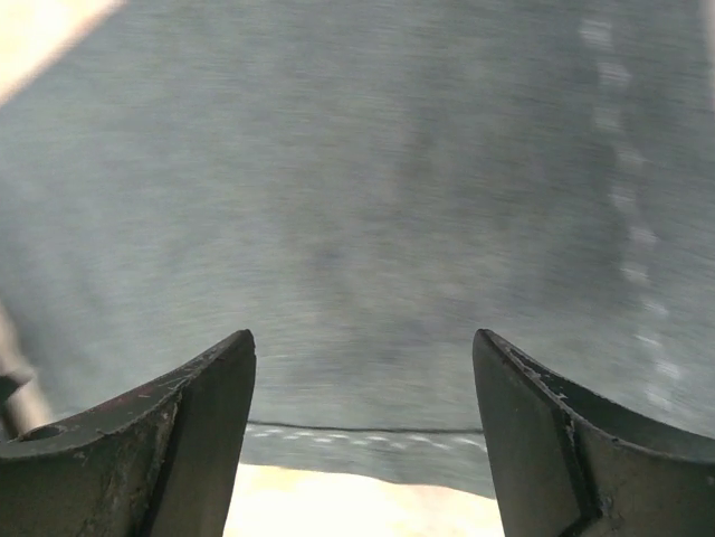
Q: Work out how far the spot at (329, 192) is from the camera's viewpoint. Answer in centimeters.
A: 19.7 cm.
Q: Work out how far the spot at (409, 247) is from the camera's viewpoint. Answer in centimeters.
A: 18.6 cm.
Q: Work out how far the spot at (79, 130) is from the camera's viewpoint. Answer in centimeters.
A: 27.5 cm.
